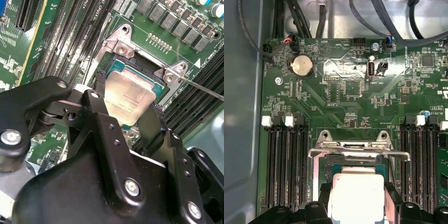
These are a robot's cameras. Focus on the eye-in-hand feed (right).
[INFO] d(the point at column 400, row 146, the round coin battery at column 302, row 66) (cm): 12
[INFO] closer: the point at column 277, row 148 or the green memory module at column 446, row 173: green memory module at column 446, row 173
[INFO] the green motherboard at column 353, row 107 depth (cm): 18
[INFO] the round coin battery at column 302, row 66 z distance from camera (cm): 18
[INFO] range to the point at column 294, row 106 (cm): 18
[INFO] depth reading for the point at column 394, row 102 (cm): 18
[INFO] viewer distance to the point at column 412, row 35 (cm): 19
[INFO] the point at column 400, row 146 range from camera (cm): 17
